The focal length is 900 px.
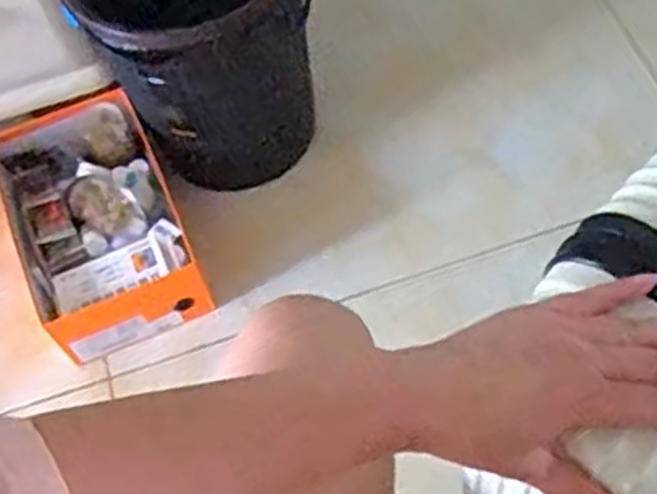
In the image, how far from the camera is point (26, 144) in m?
1.124

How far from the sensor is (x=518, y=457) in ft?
1.384

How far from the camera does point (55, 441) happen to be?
0.388 m

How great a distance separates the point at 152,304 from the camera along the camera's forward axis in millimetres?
1024

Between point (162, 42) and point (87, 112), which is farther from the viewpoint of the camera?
point (87, 112)

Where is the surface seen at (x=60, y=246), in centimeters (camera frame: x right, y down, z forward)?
(-30.9, 0.0, 106.3)

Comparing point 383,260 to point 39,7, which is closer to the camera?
point 39,7

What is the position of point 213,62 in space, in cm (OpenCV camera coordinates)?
(-12.3, -19.9, 99.4)

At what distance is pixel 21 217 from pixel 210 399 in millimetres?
747

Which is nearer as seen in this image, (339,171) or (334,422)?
(334,422)

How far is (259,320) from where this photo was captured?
0.648 meters

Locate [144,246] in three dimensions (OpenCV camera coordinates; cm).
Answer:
(-20.9, 0.0, 103.9)

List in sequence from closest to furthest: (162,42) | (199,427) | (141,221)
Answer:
(199,427) → (162,42) → (141,221)

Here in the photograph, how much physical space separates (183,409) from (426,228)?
0.735 metres

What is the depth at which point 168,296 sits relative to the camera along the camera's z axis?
102.1cm

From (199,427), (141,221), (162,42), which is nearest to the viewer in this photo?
(199,427)

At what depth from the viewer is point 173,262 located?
1020 millimetres

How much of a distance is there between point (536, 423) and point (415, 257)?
68.7cm

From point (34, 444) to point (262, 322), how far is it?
0.284 m

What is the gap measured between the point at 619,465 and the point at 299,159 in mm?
801

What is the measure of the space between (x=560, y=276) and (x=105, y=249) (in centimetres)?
67.9

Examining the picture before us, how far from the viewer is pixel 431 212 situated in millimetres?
1119

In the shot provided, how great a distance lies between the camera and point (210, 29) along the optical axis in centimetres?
95.1
